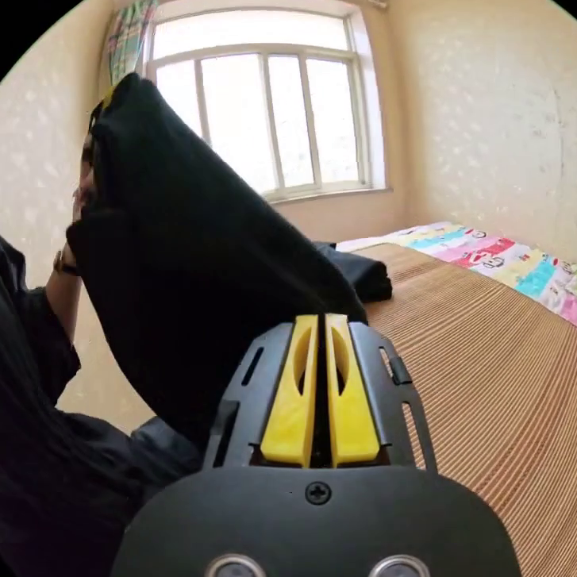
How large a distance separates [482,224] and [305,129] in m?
1.57

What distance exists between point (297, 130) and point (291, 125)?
0.06 metres

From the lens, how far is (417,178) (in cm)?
165.9

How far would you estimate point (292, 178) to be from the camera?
1.75 meters

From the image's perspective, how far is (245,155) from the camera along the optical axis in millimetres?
1592

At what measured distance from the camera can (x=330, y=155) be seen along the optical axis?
1.77 meters

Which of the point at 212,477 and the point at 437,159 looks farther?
the point at 437,159

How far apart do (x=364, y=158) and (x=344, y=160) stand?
7.54 inches

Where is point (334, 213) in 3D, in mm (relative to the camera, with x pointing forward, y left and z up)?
(1731, -357, 610)

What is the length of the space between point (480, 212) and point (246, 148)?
1.82m

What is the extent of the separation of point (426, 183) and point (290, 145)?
1.19 meters

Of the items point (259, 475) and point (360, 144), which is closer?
point (259, 475)

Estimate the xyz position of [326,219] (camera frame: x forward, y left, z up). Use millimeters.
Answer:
(1730, -293, 558)

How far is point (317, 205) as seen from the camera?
1683mm

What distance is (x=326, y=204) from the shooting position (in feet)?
5.56

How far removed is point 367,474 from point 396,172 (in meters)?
2.24

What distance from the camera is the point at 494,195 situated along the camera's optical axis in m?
1.05

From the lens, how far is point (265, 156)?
5.357 feet

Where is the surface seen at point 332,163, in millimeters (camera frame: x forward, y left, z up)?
(1799, -352, 1113)

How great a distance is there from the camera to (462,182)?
4.174ft
